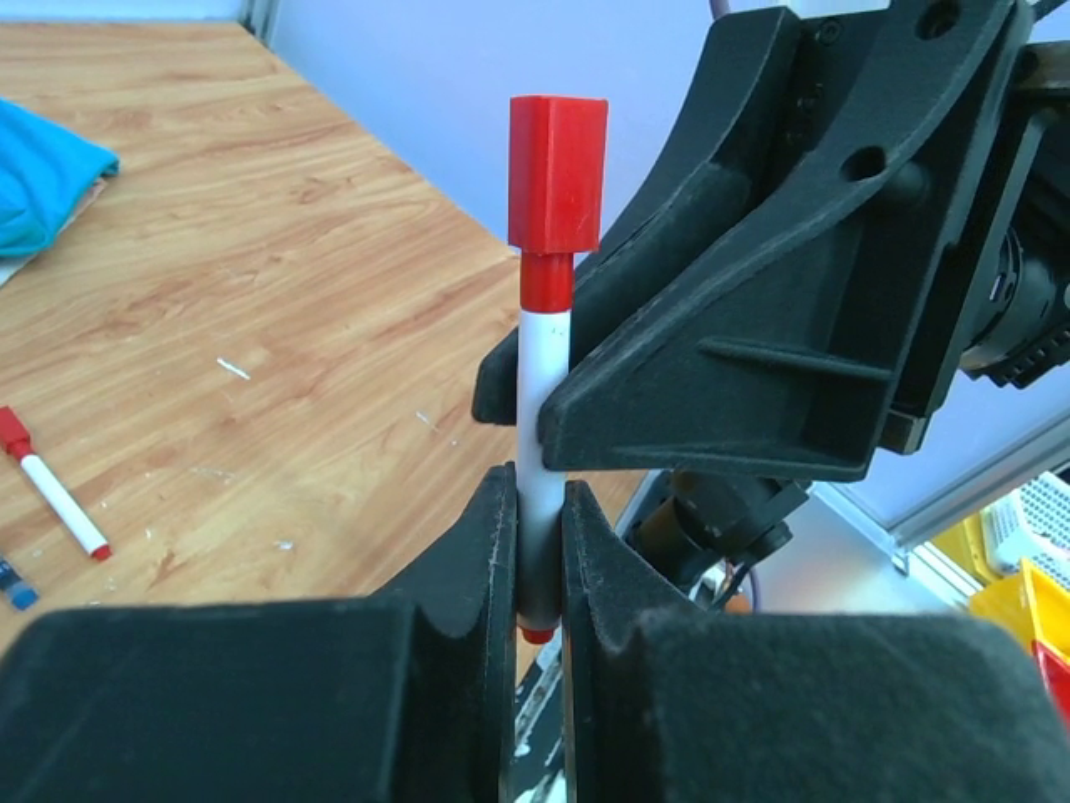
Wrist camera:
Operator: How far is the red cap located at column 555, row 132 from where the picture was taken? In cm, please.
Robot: Estimated at 9.7cm.
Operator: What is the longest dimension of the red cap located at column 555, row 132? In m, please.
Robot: I'd say 0.023m.
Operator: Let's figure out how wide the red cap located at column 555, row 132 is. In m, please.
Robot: Around 0.014m across.
